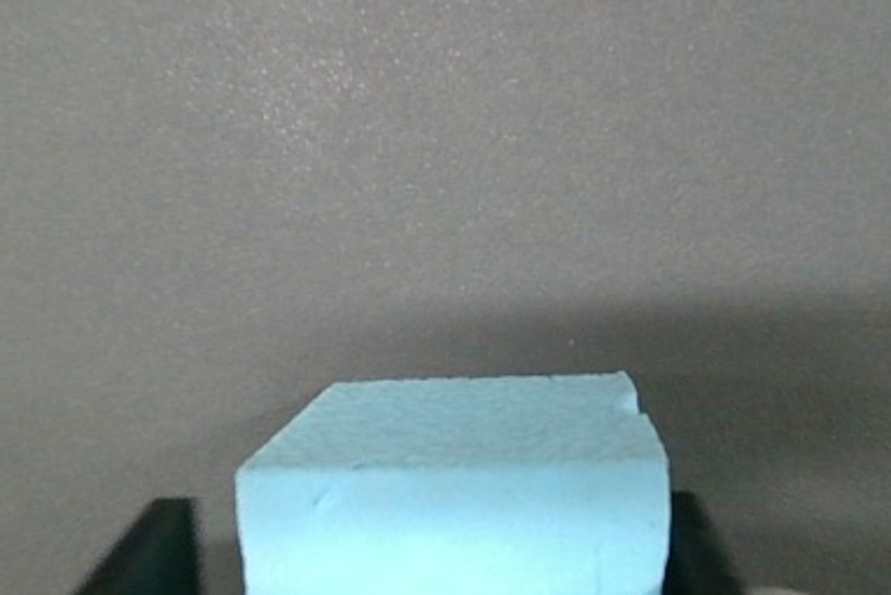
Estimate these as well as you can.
Input: gap between jaw tips and the blue block @ (458, 575)? In centimeters, please.
Output: 5.3 cm
